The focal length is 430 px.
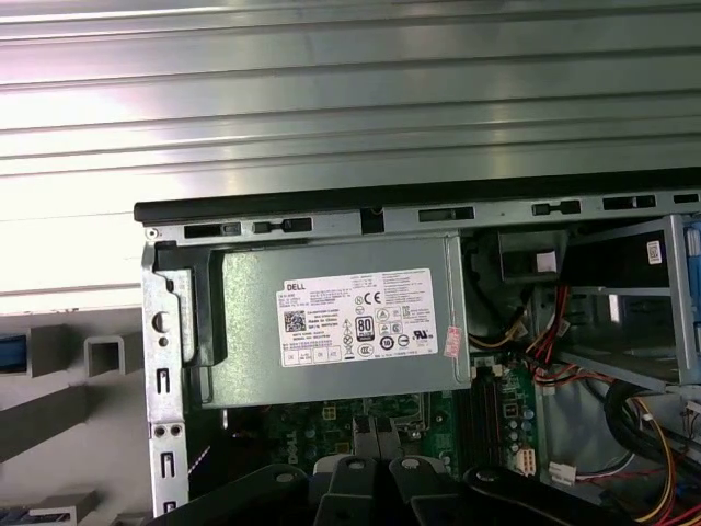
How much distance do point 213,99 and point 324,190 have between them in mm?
233

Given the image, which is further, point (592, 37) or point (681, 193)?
point (592, 37)

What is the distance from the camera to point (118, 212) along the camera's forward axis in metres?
0.37

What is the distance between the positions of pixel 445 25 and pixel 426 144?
0.11 metres

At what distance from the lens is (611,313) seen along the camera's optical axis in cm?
36.8

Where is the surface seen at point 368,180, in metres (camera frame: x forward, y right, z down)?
(0.381, 0.016, -0.078)

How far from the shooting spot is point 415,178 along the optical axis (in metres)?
0.38

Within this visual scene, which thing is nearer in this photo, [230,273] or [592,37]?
[230,273]

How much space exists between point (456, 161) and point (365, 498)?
1.114ft

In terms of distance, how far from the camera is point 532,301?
1.210 feet

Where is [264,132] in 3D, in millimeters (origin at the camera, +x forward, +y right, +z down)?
(380, -76, -120)

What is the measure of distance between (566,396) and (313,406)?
0.718 feet

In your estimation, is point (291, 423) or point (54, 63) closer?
point (291, 423)

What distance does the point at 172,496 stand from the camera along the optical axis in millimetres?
194

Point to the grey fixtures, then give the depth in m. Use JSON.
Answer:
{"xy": [44, 416], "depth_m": 0.308}

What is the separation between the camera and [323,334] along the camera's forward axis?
215 mm

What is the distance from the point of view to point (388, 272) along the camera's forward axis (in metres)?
0.22

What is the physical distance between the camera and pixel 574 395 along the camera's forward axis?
374 millimetres
